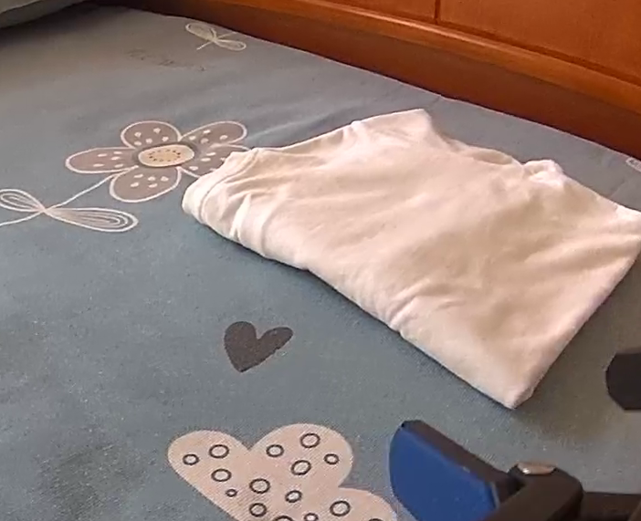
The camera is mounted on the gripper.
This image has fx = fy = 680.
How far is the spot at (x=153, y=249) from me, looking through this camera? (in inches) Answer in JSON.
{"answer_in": 17.6}
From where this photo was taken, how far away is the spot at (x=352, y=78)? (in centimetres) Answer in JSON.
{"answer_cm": 74.7}
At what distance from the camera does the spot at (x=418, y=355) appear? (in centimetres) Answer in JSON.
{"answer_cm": 37.7}
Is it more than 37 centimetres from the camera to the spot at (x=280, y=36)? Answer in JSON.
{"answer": true}
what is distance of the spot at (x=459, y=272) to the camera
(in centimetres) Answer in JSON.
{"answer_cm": 39.9}
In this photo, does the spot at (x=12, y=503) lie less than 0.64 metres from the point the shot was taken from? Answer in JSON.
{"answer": true}
